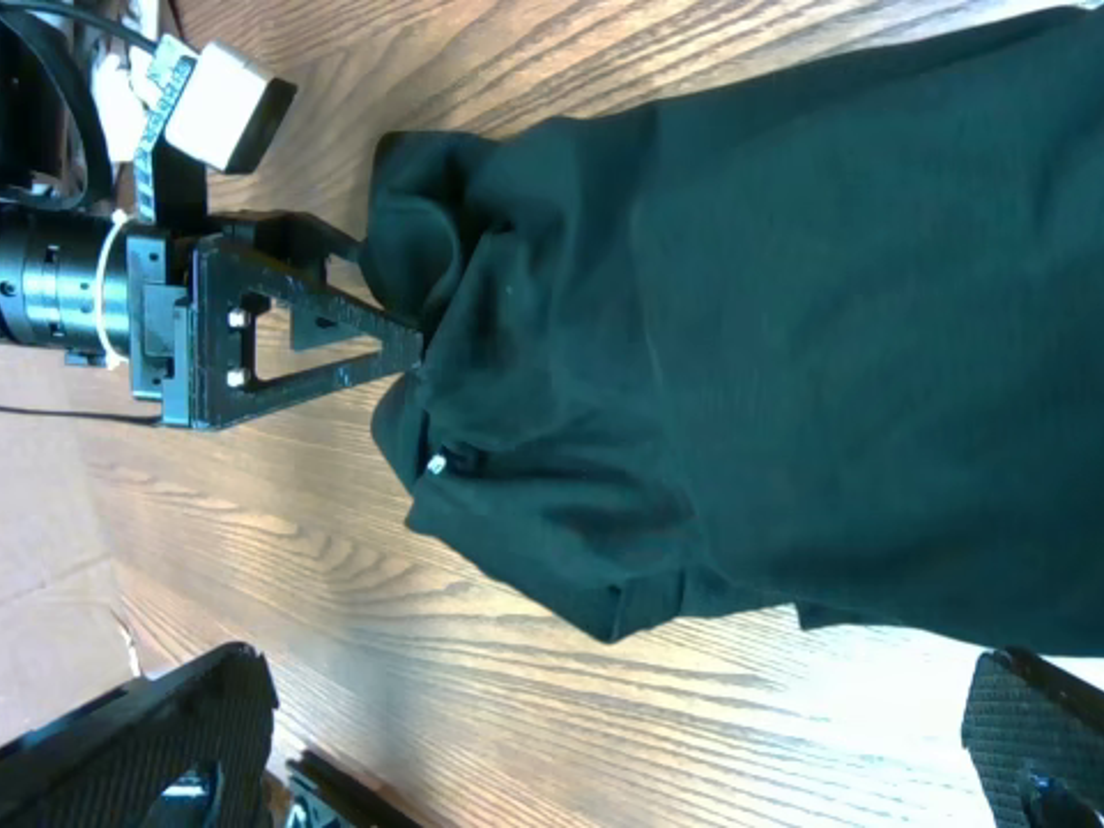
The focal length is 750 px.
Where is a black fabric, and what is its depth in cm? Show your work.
Pixel: (817, 300)
Edge pixels: (795, 67), (795, 603)
Apparent size = 603 - 67 = 536 px
True size ≈ 17.1 cm
Depth = focal length · true size / apparent size = 750 · 17.1 / 536 = 23.9 cm
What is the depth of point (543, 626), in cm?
37.9
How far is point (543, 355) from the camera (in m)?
0.289
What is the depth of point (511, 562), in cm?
32.2
